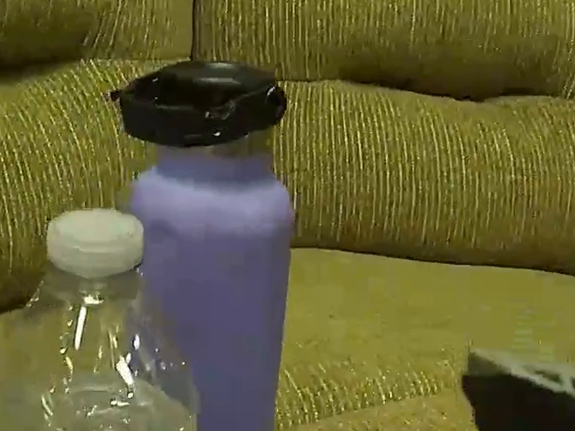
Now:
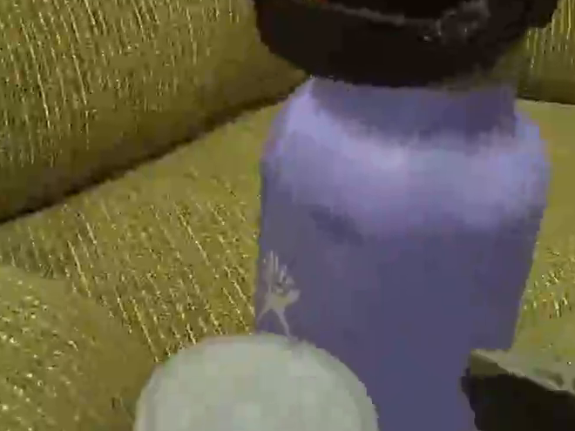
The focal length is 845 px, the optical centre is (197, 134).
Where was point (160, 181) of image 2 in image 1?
hidden
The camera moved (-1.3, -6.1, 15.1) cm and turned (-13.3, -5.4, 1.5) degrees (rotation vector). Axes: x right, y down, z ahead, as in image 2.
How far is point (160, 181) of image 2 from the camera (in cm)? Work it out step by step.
Same point in image 1: hidden, so can't triangulate
Estimated depth ≈ 64.7 cm
